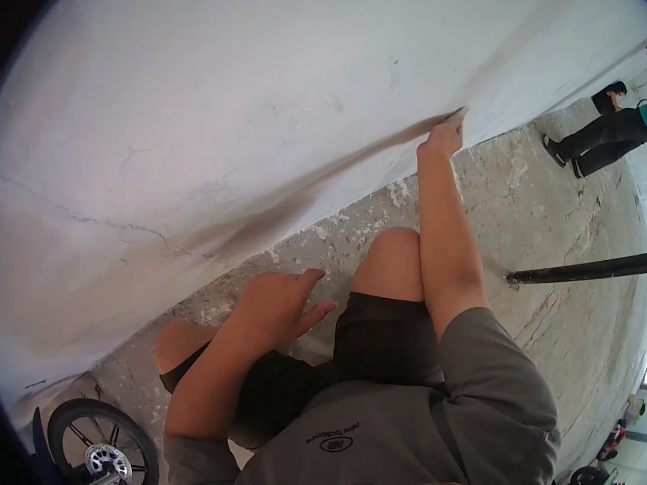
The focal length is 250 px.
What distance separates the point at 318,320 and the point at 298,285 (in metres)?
0.056

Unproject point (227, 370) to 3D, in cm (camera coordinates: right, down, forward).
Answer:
(-11.5, 14.7, 24.9)

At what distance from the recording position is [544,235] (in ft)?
2.955

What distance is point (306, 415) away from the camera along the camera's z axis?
0.892 feet

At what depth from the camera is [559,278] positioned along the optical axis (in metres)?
0.669

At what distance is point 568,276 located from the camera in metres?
0.676

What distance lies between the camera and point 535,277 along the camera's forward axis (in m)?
0.665

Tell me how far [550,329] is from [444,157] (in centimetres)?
120.5

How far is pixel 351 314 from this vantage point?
0.446m

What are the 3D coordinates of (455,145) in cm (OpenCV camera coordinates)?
(23.3, -17.8, 38.0)

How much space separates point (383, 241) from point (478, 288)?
168mm

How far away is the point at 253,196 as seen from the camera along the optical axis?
340mm

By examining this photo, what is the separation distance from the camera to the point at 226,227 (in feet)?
1.245

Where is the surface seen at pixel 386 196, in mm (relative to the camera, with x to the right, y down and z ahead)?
(212, -160, 827)

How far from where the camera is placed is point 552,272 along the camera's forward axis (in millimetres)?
645
